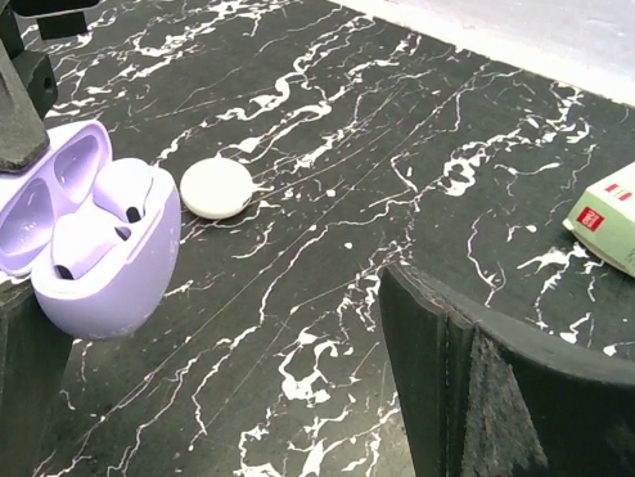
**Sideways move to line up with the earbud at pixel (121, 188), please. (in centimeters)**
Left by 2.6 centimeters.

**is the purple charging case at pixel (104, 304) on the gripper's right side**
No.

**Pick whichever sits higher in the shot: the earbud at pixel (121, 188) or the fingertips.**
The earbud at pixel (121, 188).

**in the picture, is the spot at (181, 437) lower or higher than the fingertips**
Lower.

